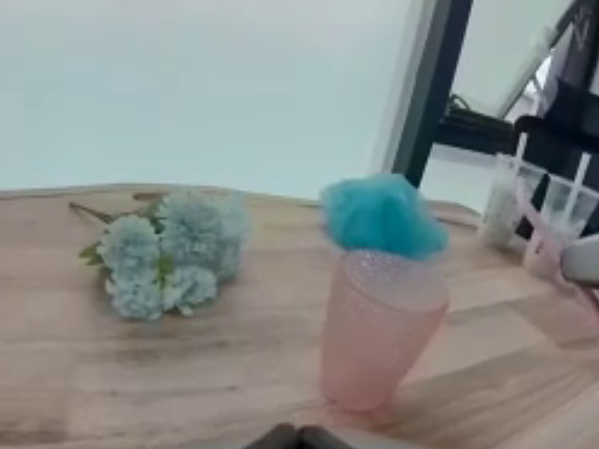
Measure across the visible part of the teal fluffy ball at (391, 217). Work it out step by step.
Real size: about 15.5 cm
Opposite edges: (324, 217), (433, 217)
Size in pixels = 433 - 324 = 109 px
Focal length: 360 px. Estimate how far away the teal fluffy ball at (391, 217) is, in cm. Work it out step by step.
Depth = focal length * real size / size in pixels = 360 * 15.5 / 109 = 51.2 cm
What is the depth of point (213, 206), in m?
0.295
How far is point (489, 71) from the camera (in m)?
1.251
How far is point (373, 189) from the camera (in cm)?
48.2
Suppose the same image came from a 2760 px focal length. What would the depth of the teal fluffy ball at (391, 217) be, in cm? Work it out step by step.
Depth = focal length * real size / size in pixels = 2760 * 15.5 / 109 = 392.5 cm
